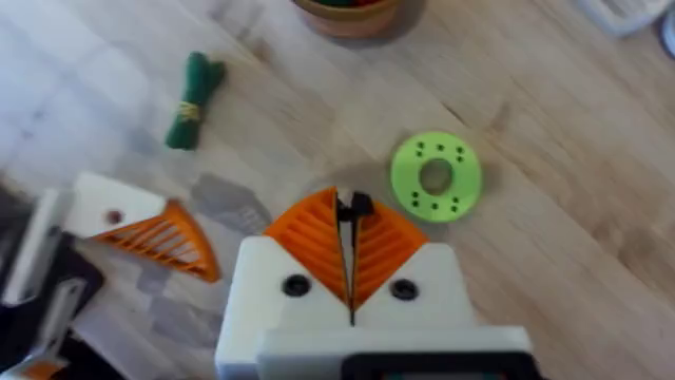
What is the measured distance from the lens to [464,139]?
15.60 inches

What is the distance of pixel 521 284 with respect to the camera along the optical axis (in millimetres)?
401

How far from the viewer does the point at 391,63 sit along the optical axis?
15.51 inches

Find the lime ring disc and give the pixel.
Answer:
(435, 175)

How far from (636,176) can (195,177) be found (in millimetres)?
455

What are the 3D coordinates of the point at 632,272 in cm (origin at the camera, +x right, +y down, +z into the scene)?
(29.9, 9.2, 39.7)

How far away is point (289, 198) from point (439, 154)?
0.159 metres

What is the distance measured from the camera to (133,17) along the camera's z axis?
396 mm

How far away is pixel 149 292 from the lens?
0.411 meters

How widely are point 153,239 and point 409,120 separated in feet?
0.860

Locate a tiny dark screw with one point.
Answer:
[359,203]

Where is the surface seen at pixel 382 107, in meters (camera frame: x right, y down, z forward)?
(0.041, -0.079, 0.396)

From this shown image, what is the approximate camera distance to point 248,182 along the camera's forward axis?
15.88 inches

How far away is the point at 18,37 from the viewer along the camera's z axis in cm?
39.9

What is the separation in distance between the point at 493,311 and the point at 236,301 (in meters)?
0.346

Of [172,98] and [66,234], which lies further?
[172,98]

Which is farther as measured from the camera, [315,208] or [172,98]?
[172,98]

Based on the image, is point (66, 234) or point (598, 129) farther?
point (598, 129)

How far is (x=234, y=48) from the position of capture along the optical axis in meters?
0.396
